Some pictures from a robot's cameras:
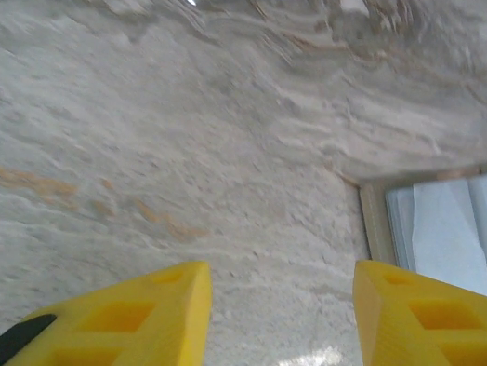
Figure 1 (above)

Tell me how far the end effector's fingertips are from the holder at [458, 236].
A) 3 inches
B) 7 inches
B) 7 inches
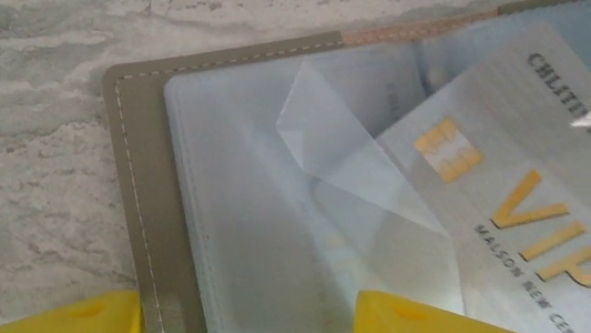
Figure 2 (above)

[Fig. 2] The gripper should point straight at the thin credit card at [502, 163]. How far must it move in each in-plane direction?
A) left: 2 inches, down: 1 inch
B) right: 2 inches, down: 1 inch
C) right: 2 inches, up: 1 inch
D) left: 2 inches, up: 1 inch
C) right: 2 inches, up: 1 inch
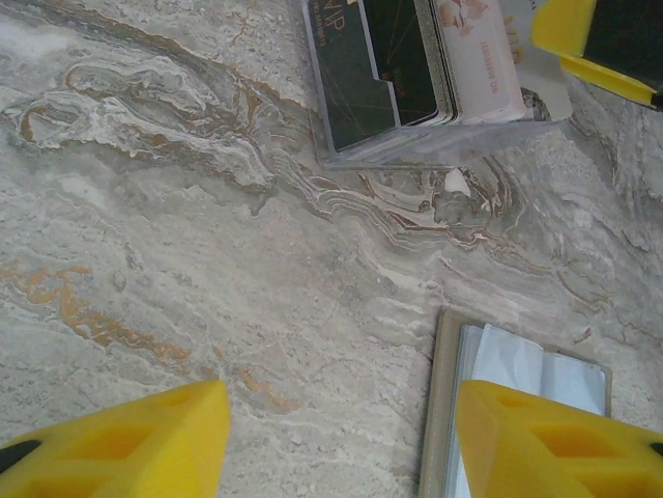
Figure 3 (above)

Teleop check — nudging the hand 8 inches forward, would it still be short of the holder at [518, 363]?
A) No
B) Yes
A) No
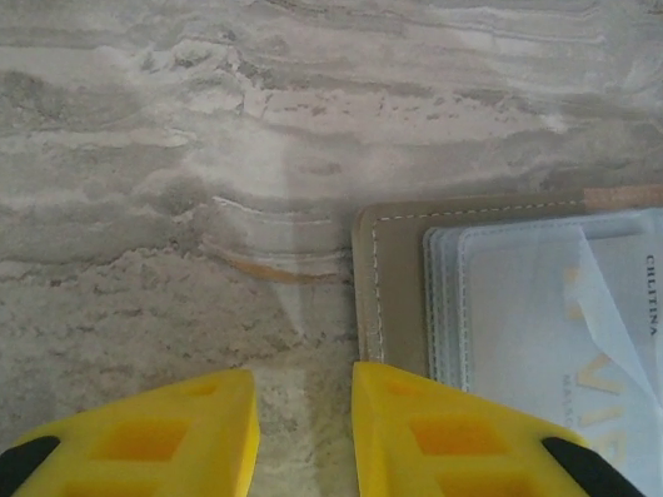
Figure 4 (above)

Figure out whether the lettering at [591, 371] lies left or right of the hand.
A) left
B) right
B) right
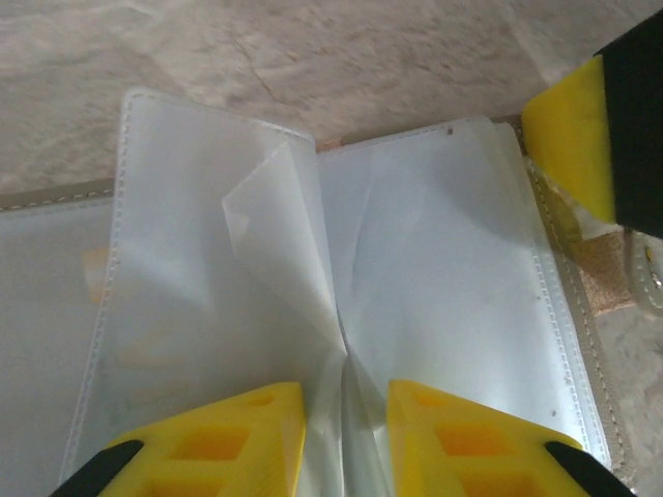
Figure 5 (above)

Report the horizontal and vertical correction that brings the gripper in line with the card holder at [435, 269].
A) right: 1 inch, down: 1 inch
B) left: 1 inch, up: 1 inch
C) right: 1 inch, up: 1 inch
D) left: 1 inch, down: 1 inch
C) right: 1 inch, up: 1 inch
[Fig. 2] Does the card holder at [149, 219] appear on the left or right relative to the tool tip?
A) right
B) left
B) left
